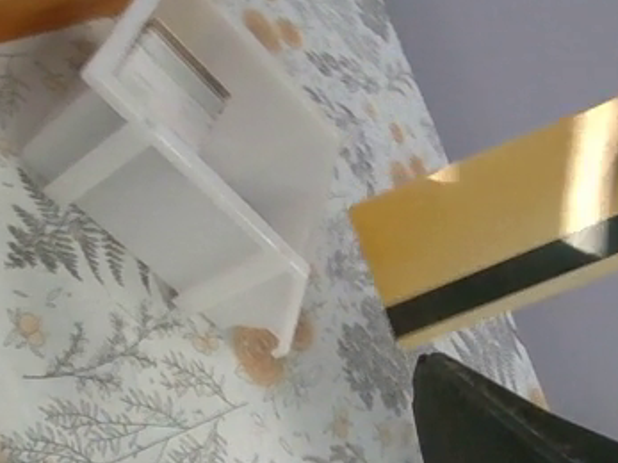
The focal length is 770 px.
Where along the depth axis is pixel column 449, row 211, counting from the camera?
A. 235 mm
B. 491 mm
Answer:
A.
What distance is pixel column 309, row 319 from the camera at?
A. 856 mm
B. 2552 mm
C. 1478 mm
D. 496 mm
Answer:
D.
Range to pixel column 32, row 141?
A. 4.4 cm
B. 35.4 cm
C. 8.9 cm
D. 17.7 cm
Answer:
B.
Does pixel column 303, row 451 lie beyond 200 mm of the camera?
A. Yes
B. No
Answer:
A.
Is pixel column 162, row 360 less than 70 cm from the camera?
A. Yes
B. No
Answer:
A.
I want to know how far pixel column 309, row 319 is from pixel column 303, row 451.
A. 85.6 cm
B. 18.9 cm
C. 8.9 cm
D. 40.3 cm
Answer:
C.
